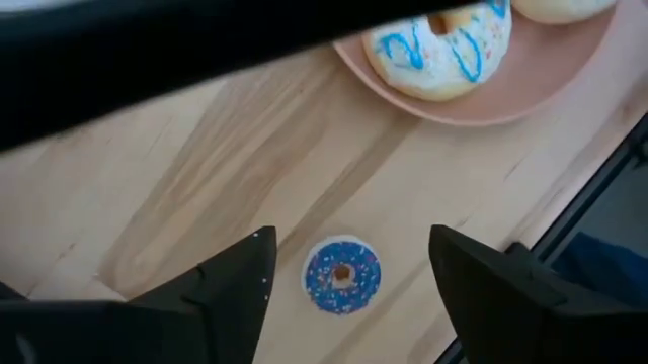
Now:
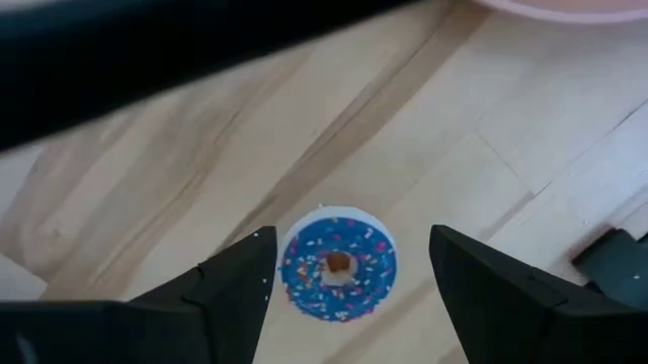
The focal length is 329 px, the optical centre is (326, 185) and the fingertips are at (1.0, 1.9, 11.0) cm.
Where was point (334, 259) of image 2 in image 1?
[339, 271]
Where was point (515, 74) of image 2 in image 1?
[440, 152]
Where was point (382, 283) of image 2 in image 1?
[372, 283]
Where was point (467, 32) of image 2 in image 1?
[409, 131]
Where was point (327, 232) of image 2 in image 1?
[336, 250]
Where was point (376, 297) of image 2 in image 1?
[369, 293]
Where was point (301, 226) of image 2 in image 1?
[318, 248]
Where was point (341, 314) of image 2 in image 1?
[347, 308]
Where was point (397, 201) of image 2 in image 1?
[378, 229]
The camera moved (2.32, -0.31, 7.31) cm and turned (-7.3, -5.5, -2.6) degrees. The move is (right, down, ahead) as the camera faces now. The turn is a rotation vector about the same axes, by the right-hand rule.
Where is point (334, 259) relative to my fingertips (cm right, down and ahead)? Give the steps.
Same point in image 1: (339, 271)
Lens distortion: small
Without the rotation = (339, 271) rotated by (7.3, 5.5, 2.6) degrees = (367, 229)
Parallax in x = 367 - 334 = 33 px
Pixels from centre = 367 - 326 = 41 px
Depth = (focal length * move right - pixels from centre * move ahead) / parallax = (329 * 2.32 - 41 * 7.31) / 33 = (763.28 - 299.71) / 33 = 463.57 / 33 = 14.0 cm
Right of the camera = (x - centre x) * depth / focal length = (334 - 326) * 14.0 / 329 = 0.3 cm
Down from the camera = (y - centre y) * depth / focal length = (259 - 185) * 14.0 / 329 = 3.1 cm
From the fingertips = (right, down, depth) - fingertips = (0.3, 3.1, 14.0) - (1.0, 1.9, 11.0) = (-0.7, 1.2, 3.0) cm
Would the fingertips close on that exact spot? no
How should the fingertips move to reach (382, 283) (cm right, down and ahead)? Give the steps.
Same point in image 1: (372, 283)
Lens distortion: small
Without the rotation = (372, 283) rotated by (7.3, 5.5, 2.6) degrees = (399, 243)
Parallax in y = 243 - 283 = -40 px
Pixels from centre = 243 - 185 = 58 px
Depth = (focal length * move down - pixels from centre * move ahead) / parallax = (329 * (-0.31) - 58 * 7.31) / (-40) = (-101.99 - 423.98) / (-40) = -525.97 / (-40) = 13.1 cm
Right of the camera = (x - centre x) * depth / focal length = (382 - 326) * 13.1 / 329 = 2.2 cm
Down from the camera = (y - centre y) * depth / focal length = (283 - 185) * 13.1 / 329 = 3.9 cm
From the fingertips = (right, down, depth) - fingertips = (2.2, 3.9, 13.1) - (1.0, 1.9, 11.0) = (1.2, 2.0, 2.1) cm
Would the fingertips close on that exact spot? no
